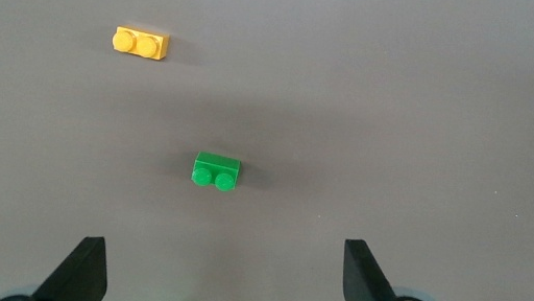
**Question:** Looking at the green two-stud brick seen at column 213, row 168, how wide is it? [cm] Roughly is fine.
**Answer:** 4

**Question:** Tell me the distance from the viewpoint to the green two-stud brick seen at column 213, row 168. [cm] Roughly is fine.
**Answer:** 57

